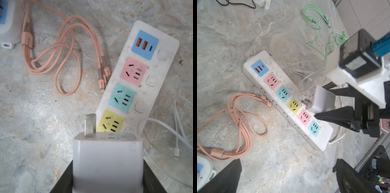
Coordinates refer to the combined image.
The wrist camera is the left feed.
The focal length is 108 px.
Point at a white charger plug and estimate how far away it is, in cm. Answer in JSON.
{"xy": [106, 160], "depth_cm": 7.1}
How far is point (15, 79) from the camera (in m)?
0.20
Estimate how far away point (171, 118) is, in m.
0.20
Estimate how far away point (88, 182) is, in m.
0.07
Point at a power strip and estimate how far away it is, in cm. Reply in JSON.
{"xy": [165, 67], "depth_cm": 16.8}
